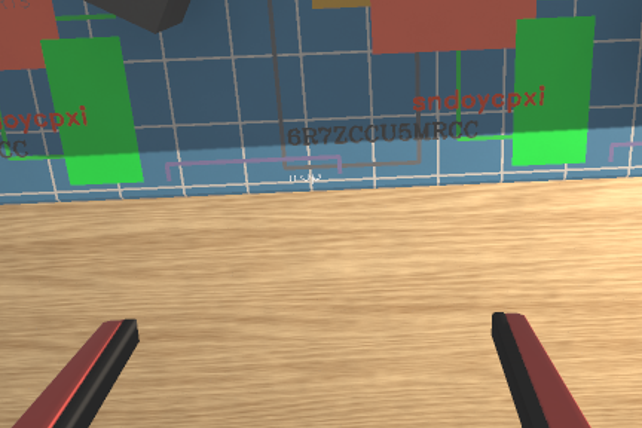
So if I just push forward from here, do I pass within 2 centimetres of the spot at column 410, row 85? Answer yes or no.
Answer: No.
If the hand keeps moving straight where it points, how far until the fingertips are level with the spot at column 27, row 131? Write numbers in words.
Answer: Fourteen centimetres.
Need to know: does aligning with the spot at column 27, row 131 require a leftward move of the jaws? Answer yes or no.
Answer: Yes.
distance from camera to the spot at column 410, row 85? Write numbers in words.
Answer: Twenty-four centimetres.
